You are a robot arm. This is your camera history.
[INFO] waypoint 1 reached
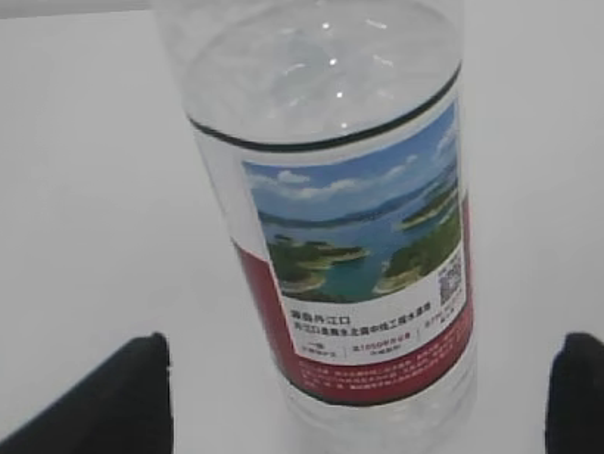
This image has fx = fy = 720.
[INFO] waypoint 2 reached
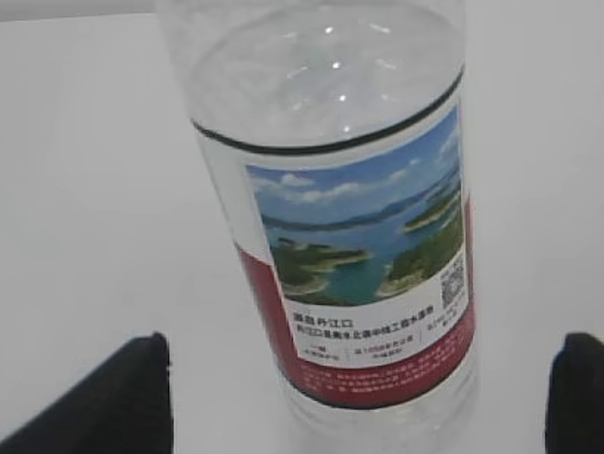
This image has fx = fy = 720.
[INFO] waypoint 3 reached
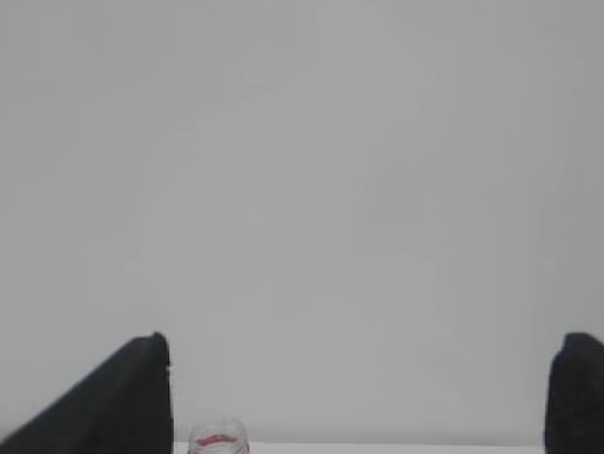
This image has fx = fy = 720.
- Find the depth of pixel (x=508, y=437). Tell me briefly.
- Around 71.7cm.
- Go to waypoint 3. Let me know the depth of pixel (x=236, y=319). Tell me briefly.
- Looks like 67.7cm.
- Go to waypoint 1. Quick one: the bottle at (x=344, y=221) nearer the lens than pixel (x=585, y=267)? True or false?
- True
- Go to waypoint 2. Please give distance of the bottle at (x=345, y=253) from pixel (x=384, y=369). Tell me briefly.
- I'd say 4.3cm.
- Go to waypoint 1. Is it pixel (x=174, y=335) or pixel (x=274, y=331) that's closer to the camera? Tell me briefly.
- Pixel (x=274, y=331) is closer.
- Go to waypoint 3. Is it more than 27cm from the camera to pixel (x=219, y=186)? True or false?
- True
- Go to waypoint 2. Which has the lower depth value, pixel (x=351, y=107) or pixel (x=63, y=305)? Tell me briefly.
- Pixel (x=351, y=107), by the look of it.
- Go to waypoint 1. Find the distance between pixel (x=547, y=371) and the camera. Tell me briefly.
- Maybe 23.9cm.
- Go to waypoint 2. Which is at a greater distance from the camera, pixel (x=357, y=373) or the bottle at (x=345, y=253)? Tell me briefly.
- Pixel (x=357, y=373).
